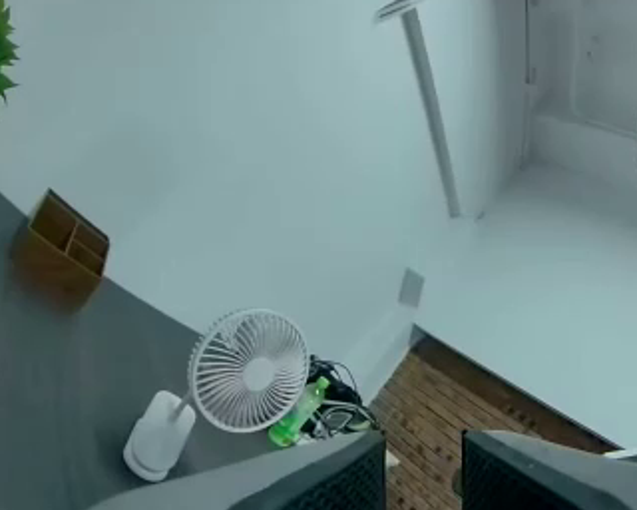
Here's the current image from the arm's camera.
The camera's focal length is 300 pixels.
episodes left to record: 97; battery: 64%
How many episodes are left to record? There are 97 episodes left to record.
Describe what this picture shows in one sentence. A tilted view shows a grey surface with a white fan, a wooden organizer, a green bottle and some cables on it, next to a pale wall and a brown slatted floor.
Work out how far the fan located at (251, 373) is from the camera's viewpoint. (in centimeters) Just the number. 34.8
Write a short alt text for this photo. White fan and wooden organizer on grey surface
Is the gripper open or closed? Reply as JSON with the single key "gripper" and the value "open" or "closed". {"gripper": "open"}
